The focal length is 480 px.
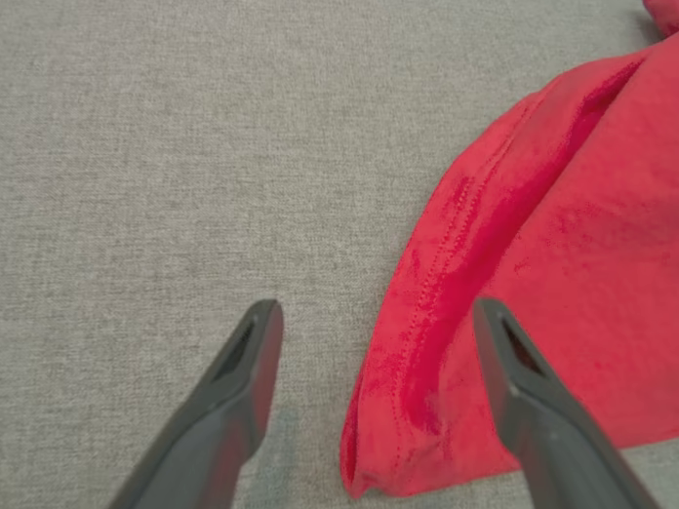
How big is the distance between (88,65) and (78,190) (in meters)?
0.068

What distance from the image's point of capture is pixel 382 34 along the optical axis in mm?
249

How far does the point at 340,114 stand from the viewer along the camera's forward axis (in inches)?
8.51

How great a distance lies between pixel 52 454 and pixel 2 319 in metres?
0.048

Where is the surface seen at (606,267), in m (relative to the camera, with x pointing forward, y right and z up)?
(0.157, 0.092, -0.004)

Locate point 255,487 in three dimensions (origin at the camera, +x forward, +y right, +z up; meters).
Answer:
(0.147, -0.026, -0.072)

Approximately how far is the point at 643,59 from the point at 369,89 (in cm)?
11.8

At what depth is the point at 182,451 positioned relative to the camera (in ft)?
0.229

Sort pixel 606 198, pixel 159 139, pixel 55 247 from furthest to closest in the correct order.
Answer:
1. pixel 159 139
2. pixel 55 247
3. pixel 606 198

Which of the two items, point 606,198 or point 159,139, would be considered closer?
point 606,198

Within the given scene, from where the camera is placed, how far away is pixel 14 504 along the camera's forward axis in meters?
0.142

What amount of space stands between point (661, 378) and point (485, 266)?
7.1cm

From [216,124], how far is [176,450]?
16.3 centimetres

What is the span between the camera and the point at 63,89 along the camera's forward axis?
21.3cm

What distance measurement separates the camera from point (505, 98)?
23.1 centimetres

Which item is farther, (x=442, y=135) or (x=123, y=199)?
(x=442, y=135)

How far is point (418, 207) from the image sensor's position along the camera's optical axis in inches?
7.65

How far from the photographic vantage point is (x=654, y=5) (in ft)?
0.862

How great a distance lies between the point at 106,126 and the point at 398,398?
159 mm

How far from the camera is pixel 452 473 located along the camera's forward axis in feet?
0.458

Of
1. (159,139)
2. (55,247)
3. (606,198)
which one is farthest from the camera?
(159,139)

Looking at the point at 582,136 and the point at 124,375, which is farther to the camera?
the point at 582,136

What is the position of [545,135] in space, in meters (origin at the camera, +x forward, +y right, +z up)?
(0.183, 0.081, 0.047)
